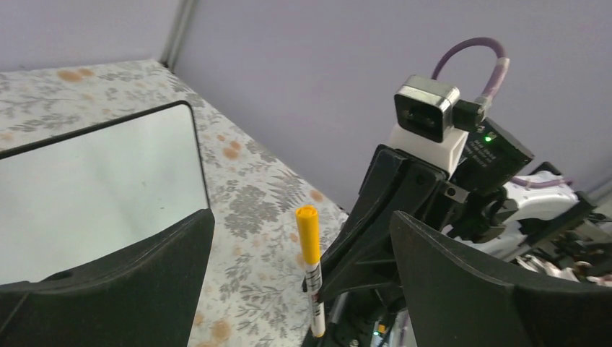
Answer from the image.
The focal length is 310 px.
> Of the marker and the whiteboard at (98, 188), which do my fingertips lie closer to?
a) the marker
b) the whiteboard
a
